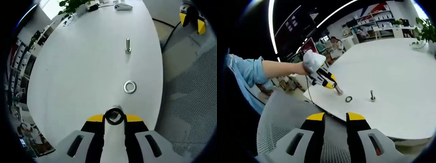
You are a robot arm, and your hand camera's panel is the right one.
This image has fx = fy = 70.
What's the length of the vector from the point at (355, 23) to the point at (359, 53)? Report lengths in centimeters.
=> 364.8
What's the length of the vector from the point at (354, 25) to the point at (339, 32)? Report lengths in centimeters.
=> 145.9
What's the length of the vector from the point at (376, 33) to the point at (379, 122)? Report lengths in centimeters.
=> 341.1
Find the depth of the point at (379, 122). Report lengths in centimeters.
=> 17.8
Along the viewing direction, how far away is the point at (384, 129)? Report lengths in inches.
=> 5.8
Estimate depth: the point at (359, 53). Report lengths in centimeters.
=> 72.2
